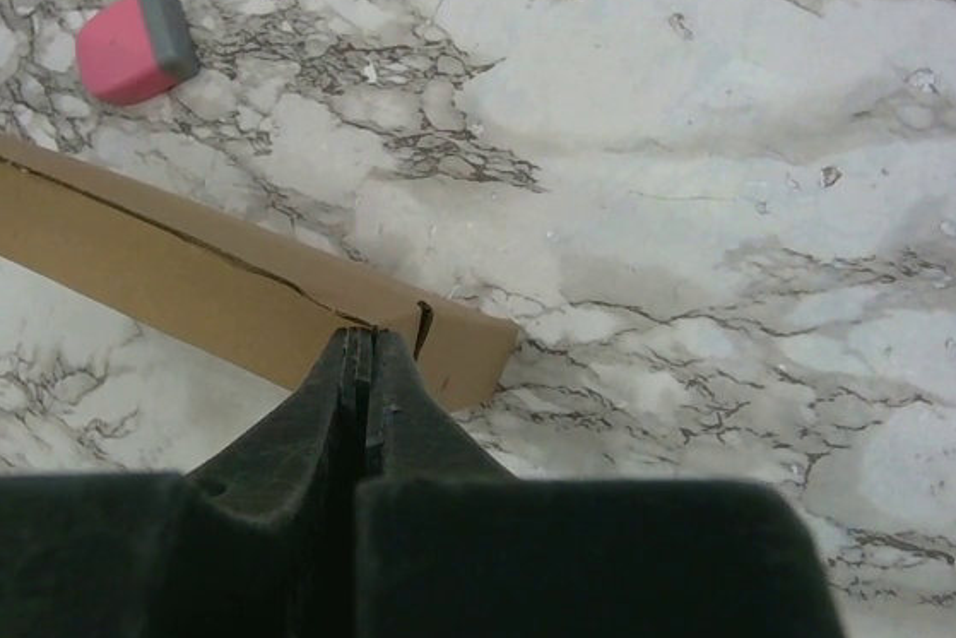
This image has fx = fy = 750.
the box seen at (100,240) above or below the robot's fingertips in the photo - Above
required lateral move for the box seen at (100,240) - Left
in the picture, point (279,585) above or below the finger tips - Below
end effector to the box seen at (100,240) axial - 0.044 m
